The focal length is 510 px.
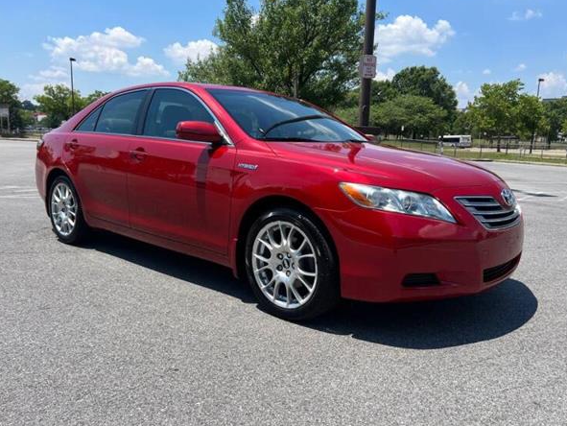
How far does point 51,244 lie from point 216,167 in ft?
8.83

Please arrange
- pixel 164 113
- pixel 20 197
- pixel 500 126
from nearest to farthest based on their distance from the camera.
pixel 164 113, pixel 20 197, pixel 500 126

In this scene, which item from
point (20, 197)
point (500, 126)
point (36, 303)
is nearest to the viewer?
point (36, 303)

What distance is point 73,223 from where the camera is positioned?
529 centimetres

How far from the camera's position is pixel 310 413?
233cm

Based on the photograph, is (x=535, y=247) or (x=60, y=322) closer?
(x=60, y=322)

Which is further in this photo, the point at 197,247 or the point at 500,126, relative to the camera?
the point at 500,126

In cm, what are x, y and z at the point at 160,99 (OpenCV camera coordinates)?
(-107, -99, 447)

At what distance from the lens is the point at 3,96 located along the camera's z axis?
209ft

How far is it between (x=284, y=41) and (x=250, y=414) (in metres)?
22.0

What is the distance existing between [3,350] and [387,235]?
2294 millimetres

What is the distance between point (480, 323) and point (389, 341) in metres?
0.74

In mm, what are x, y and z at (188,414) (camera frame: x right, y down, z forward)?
(-431, 916, 2308)

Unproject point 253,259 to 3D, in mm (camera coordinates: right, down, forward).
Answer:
(-208, 326, 3567)

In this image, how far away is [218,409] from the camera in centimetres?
236

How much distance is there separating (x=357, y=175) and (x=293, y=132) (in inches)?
41.5

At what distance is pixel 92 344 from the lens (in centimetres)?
302

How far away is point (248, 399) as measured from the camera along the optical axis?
2.44 metres

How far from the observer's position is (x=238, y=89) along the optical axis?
4496 millimetres

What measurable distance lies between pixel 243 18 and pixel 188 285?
22214mm

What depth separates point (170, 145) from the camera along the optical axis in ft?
13.5

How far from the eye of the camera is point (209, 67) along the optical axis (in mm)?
30768
